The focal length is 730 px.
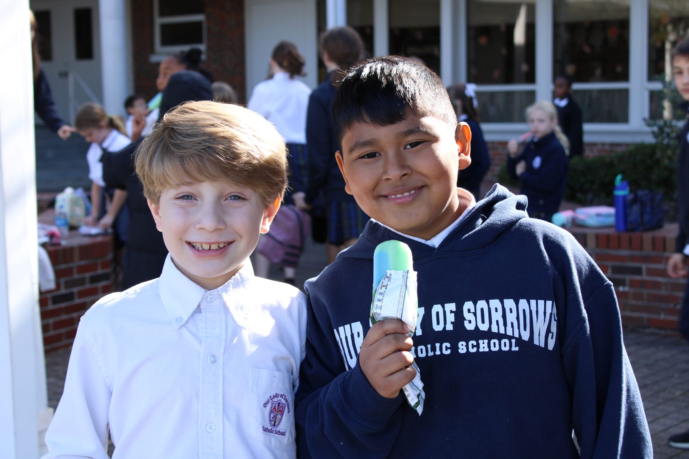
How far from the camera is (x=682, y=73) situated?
4125mm

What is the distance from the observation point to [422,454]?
5.95 ft

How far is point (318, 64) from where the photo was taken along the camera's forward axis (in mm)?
14328

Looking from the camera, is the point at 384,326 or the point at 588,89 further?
the point at 588,89

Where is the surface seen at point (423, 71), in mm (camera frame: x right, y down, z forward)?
(221, -443, 2055)

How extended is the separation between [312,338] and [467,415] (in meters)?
0.47

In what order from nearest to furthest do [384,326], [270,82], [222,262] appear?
[384,326] → [222,262] → [270,82]

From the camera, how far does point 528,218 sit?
77.2 inches

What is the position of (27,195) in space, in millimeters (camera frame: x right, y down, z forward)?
(-1310, -142, 3018)

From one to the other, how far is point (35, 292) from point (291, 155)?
3999mm

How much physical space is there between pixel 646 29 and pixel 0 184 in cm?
1153

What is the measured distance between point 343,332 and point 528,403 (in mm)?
504

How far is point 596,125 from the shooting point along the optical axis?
12.5 m

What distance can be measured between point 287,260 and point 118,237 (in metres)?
1.66

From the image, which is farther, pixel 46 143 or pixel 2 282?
pixel 46 143

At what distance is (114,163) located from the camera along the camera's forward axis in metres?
4.59

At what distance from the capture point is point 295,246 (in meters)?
6.54

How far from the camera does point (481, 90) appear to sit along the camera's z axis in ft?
44.5

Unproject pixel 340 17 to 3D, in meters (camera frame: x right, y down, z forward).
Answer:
(-0.05, -2.76, 9.51)

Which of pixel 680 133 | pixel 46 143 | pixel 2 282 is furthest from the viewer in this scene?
pixel 46 143

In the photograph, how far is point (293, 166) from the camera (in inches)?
268

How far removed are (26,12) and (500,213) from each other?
2.27 meters

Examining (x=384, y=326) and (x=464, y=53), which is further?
(x=464, y=53)
